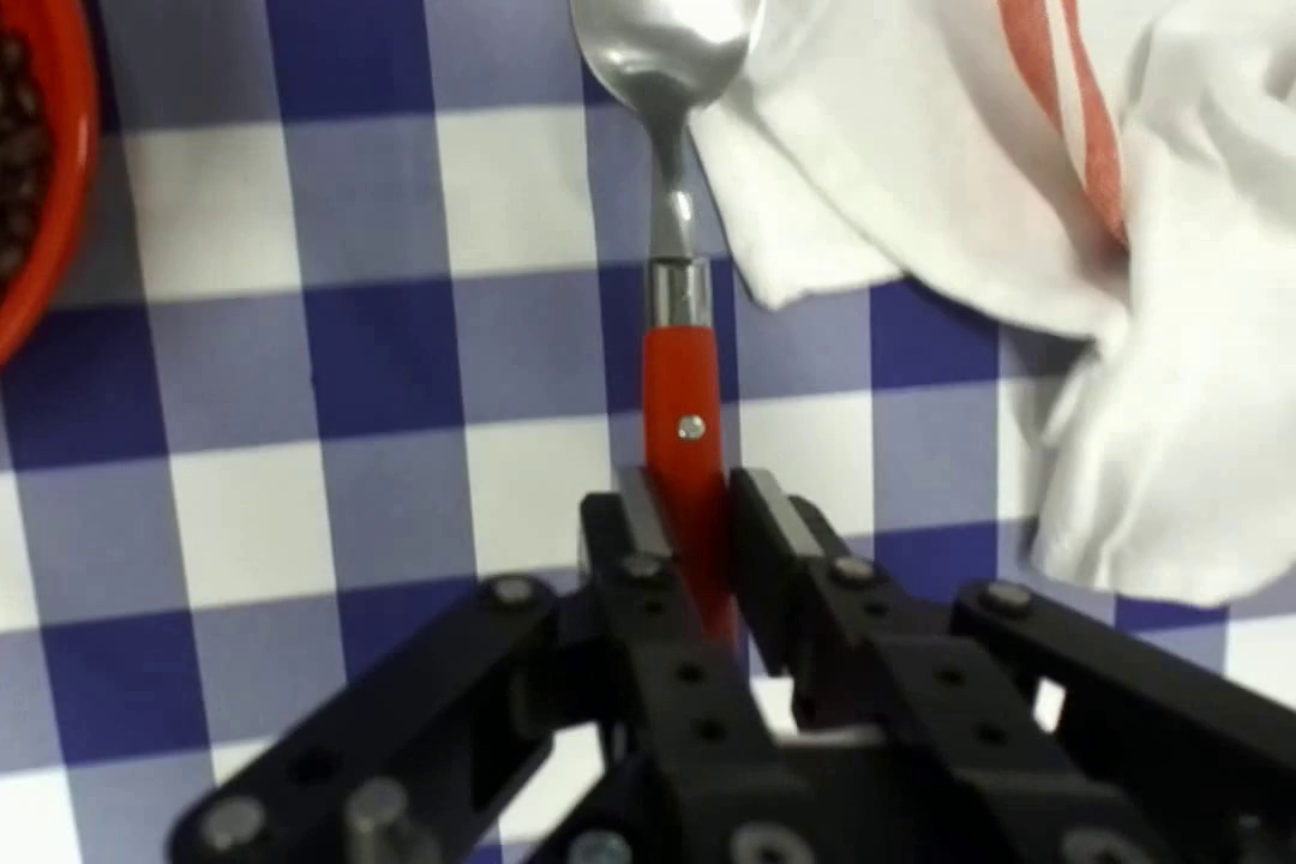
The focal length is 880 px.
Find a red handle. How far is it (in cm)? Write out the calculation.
Position in the image: (685, 445)
Edge pixels: (657, 489), (724, 484)
Span in the image = sqrt((724 - 657)^2 + (489 - 484)^2) = 67 px
True span: about 1.2 cm
Distance from the camera = focal length * true span / span in the image = 880 * 1.2 / 67 = 15.8 cm
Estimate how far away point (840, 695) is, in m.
0.106
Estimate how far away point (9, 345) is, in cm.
18.1
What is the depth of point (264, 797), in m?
0.086
